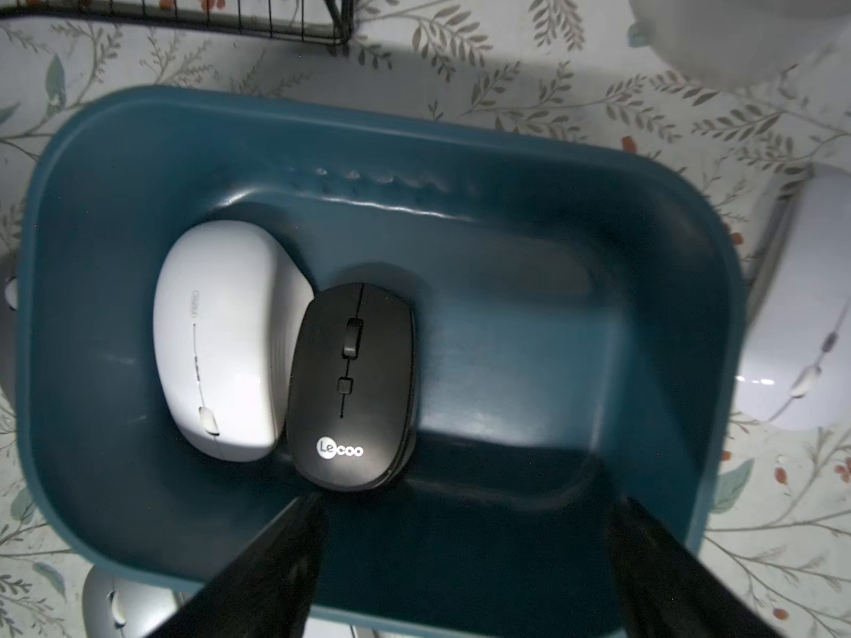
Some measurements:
* **estimated depth of the white mouse at pixel x=234, y=293 (cm):** 15.5
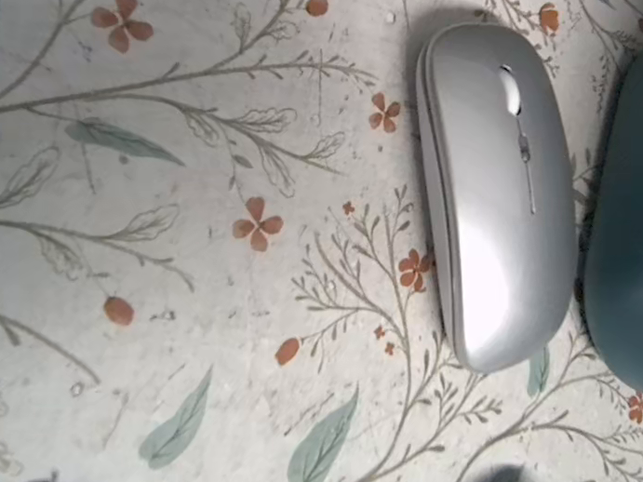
* **estimated depth of the grey mouse at pixel x=489, y=117 (cm):** 19.9
